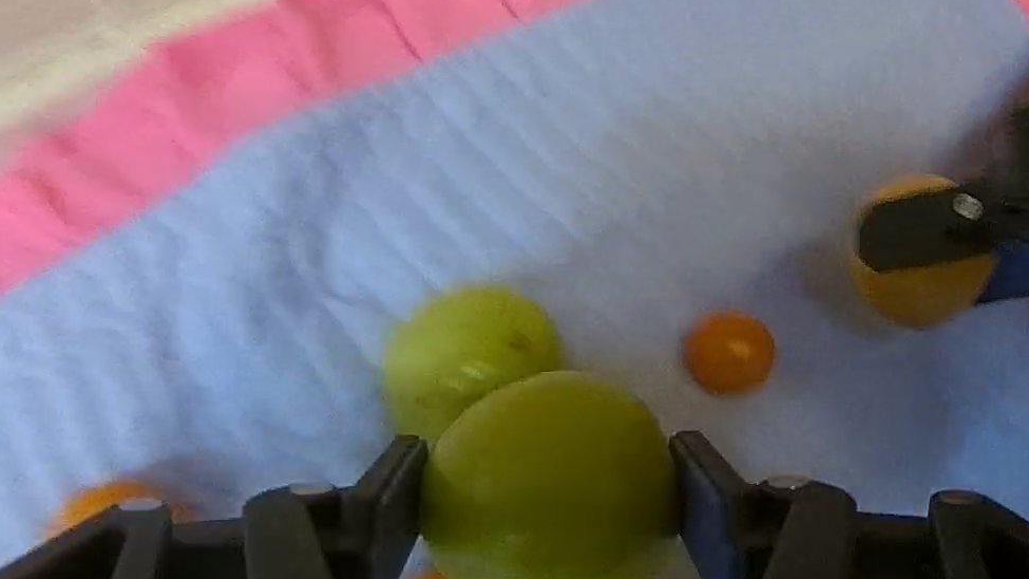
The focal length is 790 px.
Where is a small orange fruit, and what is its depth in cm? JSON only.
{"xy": [730, 354], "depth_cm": 22.0}
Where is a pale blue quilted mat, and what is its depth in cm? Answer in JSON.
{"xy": [648, 115], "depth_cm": 30.0}
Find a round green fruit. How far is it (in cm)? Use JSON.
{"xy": [551, 499], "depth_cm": 12.4}
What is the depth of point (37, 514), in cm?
17.2
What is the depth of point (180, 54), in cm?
27.1
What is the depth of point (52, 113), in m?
0.253
